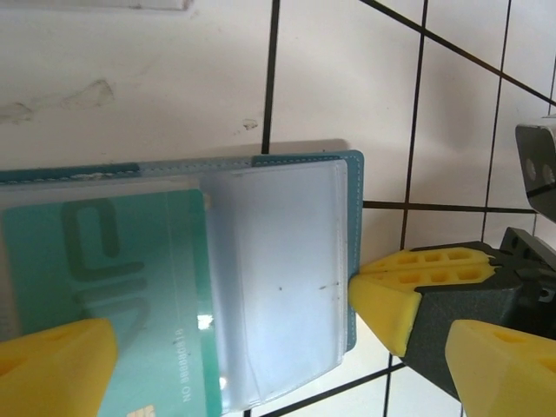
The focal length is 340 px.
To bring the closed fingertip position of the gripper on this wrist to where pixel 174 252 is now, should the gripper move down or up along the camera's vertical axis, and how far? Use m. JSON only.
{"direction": "up", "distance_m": 0.021}

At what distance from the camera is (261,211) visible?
0.430ft

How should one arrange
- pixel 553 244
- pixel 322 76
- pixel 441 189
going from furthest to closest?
1. pixel 553 244
2. pixel 441 189
3. pixel 322 76

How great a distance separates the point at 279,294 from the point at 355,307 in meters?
0.050

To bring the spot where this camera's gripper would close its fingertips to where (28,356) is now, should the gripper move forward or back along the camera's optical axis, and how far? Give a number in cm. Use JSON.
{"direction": "back", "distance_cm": 2.3}

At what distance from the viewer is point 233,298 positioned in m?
0.128

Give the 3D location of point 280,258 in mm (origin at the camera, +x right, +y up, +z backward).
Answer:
(2, -19, -138)

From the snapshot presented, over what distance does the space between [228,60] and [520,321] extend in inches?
6.12

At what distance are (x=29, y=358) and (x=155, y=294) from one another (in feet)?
0.133

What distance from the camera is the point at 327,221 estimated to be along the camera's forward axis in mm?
150

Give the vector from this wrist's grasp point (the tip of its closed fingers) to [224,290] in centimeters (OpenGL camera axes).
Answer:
(-2.0, 0.5, -3.2)

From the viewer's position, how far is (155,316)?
10.9cm

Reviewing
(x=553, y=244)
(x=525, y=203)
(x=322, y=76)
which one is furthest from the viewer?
(x=553, y=244)

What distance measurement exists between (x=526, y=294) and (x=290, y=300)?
0.093 metres

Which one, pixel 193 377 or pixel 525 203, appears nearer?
pixel 193 377

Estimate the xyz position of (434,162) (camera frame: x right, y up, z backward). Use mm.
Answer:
(98, 29, -211)

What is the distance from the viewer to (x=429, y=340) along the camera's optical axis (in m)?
0.145

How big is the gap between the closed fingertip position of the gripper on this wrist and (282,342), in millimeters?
56

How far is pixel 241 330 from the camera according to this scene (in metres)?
0.132

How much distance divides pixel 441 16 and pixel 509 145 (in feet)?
0.412

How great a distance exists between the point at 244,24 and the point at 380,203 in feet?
0.365

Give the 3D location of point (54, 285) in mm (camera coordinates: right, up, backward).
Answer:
(-61, -21, -93)

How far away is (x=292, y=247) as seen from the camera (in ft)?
0.461

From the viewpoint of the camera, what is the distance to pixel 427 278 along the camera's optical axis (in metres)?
0.154

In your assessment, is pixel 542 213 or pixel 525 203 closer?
pixel 542 213

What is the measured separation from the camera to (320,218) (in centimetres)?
14.7

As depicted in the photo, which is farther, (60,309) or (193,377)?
(193,377)
